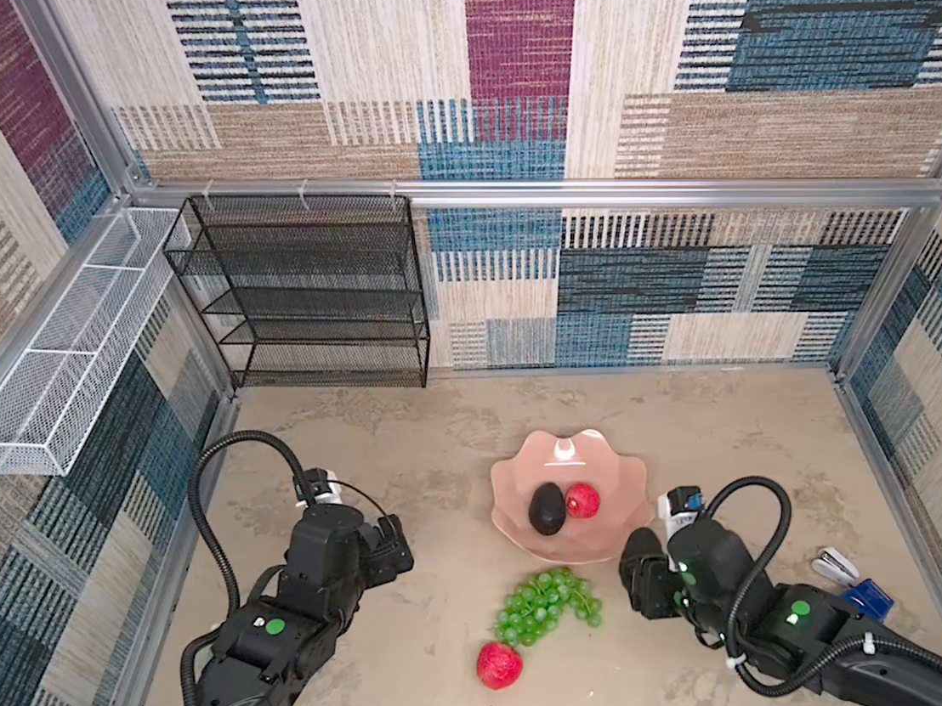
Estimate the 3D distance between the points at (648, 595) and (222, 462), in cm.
78.5
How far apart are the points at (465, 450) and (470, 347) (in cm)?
21.9
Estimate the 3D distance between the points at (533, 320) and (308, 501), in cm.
64.5
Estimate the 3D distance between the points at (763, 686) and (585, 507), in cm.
45.6
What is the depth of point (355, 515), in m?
0.622
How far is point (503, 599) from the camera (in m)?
0.929
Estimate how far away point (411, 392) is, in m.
1.220
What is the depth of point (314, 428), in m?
1.166
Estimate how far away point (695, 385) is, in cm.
121.9
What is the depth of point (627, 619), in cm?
91.3
